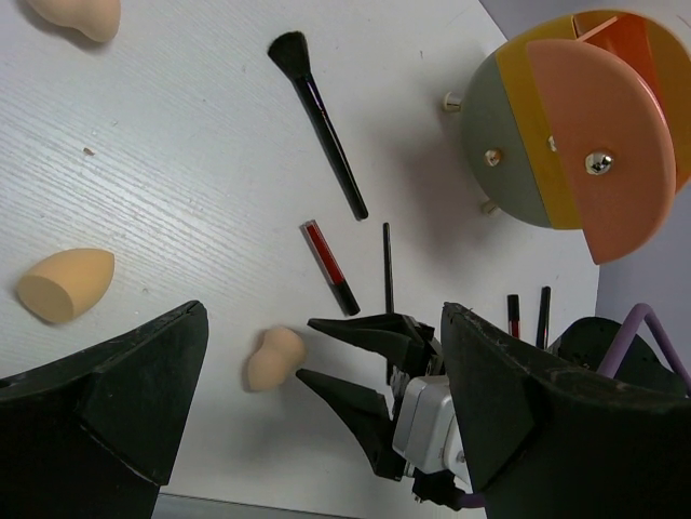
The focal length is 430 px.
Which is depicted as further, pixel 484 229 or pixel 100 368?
pixel 484 229

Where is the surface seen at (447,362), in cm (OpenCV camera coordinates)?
(3.6, 3.3, 14.0)

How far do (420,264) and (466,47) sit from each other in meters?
0.328

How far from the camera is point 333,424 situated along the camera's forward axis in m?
0.411

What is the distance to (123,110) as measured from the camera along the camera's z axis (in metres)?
0.309

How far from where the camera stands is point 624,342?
24.0 centimetres

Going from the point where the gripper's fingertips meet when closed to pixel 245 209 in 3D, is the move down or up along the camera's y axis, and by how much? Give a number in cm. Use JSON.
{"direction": "up", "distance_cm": 6.4}

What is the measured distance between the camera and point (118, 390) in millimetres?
91

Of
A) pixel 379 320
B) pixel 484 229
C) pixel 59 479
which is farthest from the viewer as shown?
pixel 484 229

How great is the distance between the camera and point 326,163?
42.4cm

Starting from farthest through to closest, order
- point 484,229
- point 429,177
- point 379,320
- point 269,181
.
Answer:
point 484,229
point 429,177
point 269,181
point 379,320

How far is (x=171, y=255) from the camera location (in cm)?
32.5

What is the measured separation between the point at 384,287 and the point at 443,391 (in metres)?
0.234

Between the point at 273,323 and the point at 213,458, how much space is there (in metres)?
0.118

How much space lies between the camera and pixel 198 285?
337mm

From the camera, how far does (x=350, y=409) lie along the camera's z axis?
0.312m

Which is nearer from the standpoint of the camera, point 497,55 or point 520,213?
point 497,55

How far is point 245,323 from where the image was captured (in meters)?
0.361

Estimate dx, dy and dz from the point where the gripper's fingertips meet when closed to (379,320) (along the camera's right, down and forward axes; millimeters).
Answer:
(40, 30, 202)

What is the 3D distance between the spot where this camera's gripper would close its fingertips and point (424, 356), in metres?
0.153

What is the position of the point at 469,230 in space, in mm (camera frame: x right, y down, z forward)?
(177, -44, 568)

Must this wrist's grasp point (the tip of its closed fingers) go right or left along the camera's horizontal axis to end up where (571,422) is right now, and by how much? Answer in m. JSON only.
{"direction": "right", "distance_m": 0.042}

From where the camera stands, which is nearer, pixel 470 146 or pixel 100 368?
pixel 100 368

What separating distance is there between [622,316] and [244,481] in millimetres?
811

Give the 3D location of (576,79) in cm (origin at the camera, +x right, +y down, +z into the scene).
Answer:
(19.1, -14.7, 33.6)

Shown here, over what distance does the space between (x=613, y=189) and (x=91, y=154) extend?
0.415 metres

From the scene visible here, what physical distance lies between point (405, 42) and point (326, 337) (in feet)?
1.196
